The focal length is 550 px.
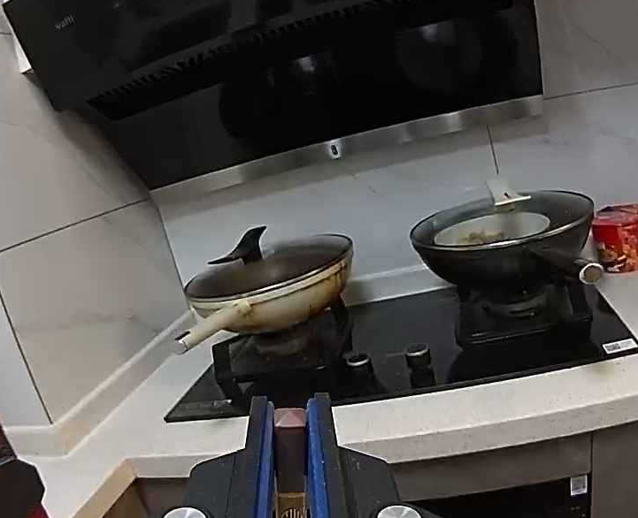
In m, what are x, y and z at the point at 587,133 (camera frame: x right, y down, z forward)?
(0.578, -0.274, 1.062)

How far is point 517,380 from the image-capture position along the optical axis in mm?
713

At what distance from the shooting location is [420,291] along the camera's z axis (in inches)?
46.95

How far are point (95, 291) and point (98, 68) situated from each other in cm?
42.6

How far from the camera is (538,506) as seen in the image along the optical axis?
26.39 inches

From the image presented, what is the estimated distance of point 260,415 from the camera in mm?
108

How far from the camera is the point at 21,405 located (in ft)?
2.675

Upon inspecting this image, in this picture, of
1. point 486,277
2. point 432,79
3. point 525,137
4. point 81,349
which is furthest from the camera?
point 525,137

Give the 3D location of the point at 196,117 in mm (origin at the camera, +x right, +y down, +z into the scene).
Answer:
(-251, -294, 1087)

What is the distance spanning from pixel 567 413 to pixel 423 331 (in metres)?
0.381

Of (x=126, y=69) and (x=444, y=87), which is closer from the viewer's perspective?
(x=126, y=69)

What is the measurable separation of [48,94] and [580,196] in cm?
98.5

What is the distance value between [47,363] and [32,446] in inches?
6.13

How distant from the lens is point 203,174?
1.188 m

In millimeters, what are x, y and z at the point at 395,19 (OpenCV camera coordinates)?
(139, -423, 901)

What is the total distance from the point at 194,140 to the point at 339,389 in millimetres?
616

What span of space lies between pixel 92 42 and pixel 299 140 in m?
0.462

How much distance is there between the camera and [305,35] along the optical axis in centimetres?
90.8

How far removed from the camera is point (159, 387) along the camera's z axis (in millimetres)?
1025

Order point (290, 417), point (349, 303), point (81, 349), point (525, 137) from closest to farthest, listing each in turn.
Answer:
point (290, 417)
point (81, 349)
point (525, 137)
point (349, 303)

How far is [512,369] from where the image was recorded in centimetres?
73.9

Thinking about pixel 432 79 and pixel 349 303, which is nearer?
pixel 432 79

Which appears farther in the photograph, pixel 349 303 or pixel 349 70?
pixel 349 303
